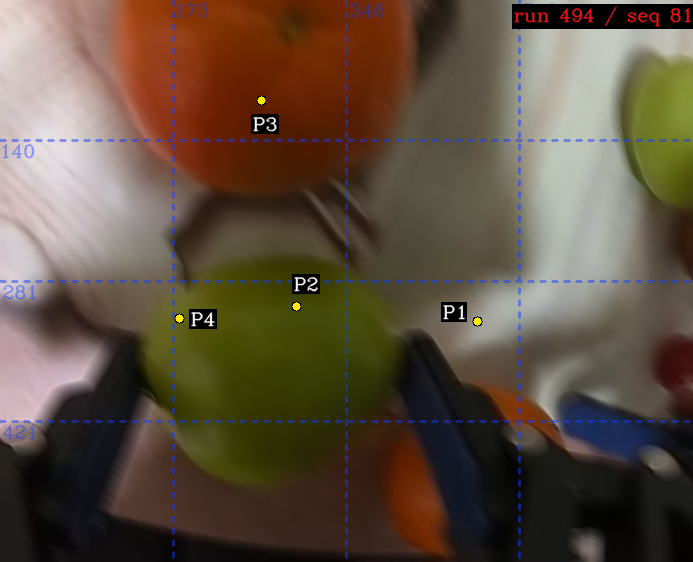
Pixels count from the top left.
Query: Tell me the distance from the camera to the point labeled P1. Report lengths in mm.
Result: The camera is 170 mm from the point labeled P1.
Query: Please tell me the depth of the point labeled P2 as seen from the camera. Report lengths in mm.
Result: Roughly 102 mm.
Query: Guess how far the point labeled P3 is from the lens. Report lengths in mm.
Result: Estimated at 77 mm.
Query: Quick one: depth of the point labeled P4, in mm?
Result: The depth is 101 mm.
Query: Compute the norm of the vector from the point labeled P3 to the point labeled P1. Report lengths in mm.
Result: I get 120 mm.
